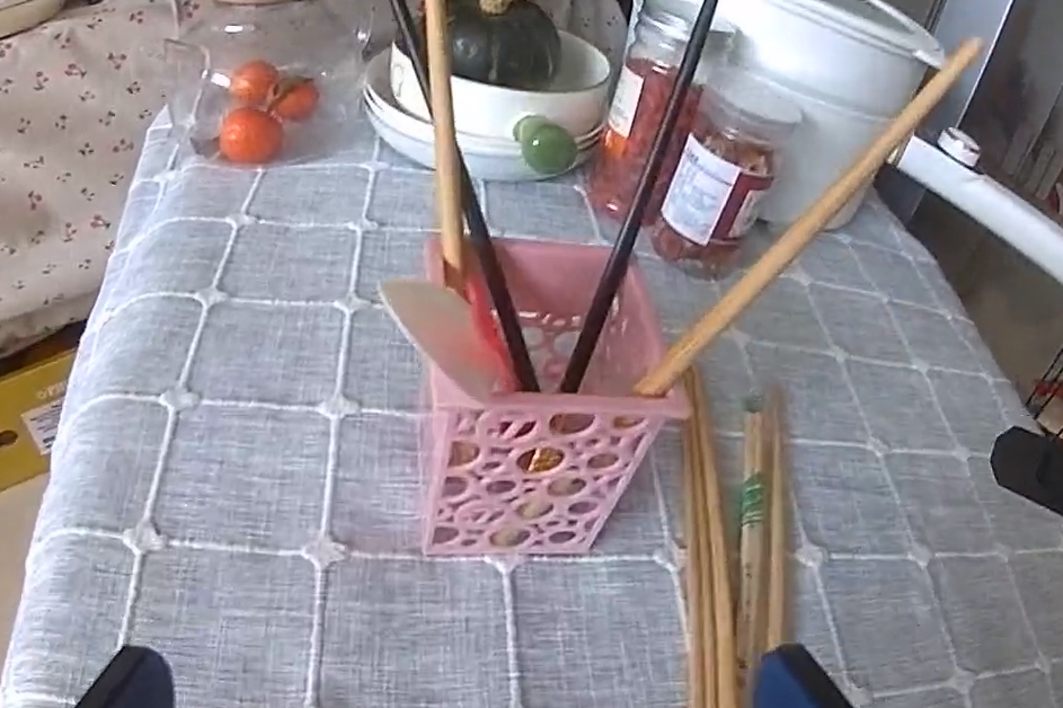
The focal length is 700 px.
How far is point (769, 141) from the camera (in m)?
0.319
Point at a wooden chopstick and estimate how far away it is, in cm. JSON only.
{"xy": [449, 214], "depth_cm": 21.2}
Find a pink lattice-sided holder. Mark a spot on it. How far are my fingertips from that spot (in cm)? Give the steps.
Where the fingertips would meet: pixel (458, 638), depth ~ 13.1 cm
Pink lattice-sided holder: pixel (519, 474), depth ~ 22.1 cm
Ahead = object depth - fingertip depth = 22.1 - 13.1 = 9.0 cm
Right of the fingertips ~ 1.9 cm
Down from the fingertips ~ -3.0 cm
Distance = sqrt(ahead**2 + right**2 + down**2) = sqrt(9.0**2 + 1.9**2 + (-3.0)**2) = 9.7 cm
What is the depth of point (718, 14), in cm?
33.5
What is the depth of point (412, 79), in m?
0.384
